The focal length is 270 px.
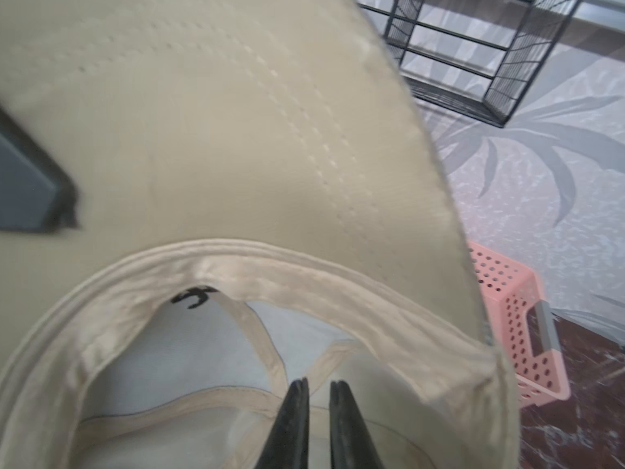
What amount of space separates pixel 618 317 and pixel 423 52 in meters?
0.562

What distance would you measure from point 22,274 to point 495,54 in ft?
1.672

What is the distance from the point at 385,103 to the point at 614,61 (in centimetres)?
48.9

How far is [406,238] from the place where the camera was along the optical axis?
7.1cm

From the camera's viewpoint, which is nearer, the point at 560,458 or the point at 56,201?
the point at 56,201

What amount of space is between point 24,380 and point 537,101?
0.561 metres

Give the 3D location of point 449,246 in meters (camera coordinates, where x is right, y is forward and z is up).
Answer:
(0.034, 0.068, -0.003)

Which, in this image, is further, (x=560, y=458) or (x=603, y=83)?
(x=603, y=83)

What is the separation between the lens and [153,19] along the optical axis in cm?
7.0

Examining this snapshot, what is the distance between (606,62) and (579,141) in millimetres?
94

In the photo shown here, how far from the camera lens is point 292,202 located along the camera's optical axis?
0.254 feet

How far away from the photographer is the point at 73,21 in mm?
70

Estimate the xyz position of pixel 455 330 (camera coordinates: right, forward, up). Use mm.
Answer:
(41, 77, -25)

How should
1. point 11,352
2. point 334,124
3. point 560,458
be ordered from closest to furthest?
point 334,124 → point 11,352 → point 560,458

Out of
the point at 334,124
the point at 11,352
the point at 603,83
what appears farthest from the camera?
the point at 603,83

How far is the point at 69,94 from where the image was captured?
0.076 m

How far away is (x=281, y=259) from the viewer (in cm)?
8.3

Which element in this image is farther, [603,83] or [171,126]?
[603,83]

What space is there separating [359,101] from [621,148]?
0.533 m

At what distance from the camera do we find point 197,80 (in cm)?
7.2

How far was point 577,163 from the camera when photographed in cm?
40.5

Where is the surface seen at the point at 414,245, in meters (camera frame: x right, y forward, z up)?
(0.027, 0.071, -0.003)

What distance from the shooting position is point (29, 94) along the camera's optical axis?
7.5 centimetres
